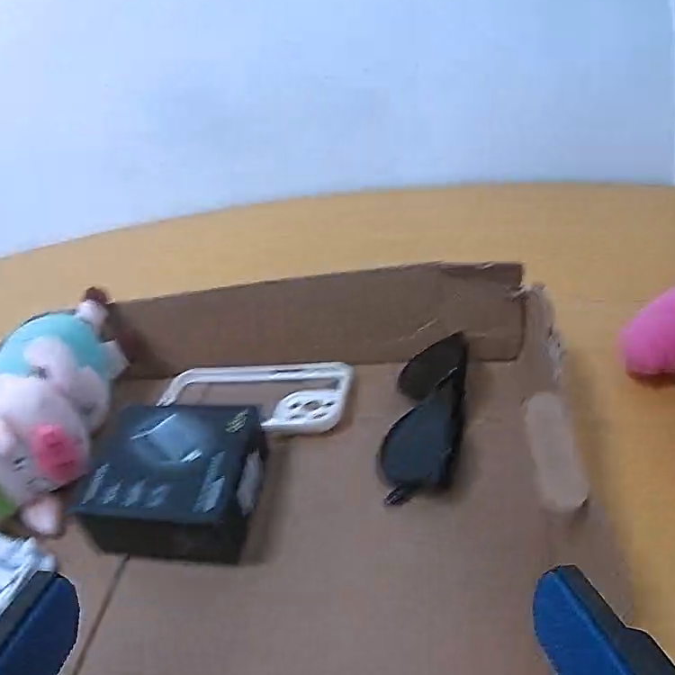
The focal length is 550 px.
Assuming x increases rightward, does the soft pig toy have a smaller x-coordinate than the image's centre pixel?
yes
If the left and right halves of the photo were swapped, would the rigid black box at <177, 484> end up in the left half?
no
To slide the soft pig toy toward the centre of the photo, which side of it should you push on, left or right?
left
If the image were rotated a full 360 degrees, which side would the rigid black box at <177, 484> be on, left or right?
left
